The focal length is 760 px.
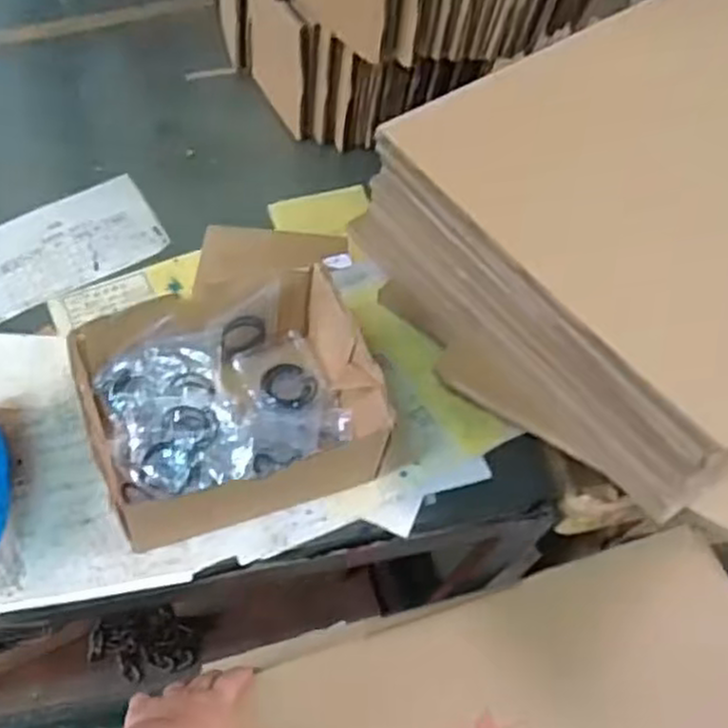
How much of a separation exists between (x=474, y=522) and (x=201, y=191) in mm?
403

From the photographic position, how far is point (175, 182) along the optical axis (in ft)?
2.469

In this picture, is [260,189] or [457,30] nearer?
[457,30]

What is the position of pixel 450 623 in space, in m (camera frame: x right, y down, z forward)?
(0.073, 0.228, 0.664)

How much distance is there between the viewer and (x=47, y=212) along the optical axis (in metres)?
0.703

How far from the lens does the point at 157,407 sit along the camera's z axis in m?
0.584

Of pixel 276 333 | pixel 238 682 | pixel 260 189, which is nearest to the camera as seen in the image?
pixel 238 682

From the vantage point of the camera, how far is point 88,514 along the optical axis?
55.3 cm

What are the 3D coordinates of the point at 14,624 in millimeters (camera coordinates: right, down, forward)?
(-254, 189, 493)

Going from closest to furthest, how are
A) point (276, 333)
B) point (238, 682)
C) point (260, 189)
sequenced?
point (238, 682)
point (276, 333)
point (260, 189)

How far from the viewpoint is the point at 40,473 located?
56.1 centimetres

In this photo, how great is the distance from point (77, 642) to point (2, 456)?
41.9cm

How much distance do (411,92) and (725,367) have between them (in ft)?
1.207

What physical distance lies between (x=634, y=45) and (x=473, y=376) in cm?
29.6

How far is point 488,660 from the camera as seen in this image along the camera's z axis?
652 millimetres

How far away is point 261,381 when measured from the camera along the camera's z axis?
0.628 m

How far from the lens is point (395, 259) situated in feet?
2.207

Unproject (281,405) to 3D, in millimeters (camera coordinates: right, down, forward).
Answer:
(-69, 35, 608)

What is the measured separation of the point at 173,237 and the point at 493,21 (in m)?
0.302

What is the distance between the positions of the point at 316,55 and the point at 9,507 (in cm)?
46.8

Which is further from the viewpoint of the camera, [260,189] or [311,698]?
[260,189]

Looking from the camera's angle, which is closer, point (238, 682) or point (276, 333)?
point (238, 682)

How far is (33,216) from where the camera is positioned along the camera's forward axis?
2.293 ft
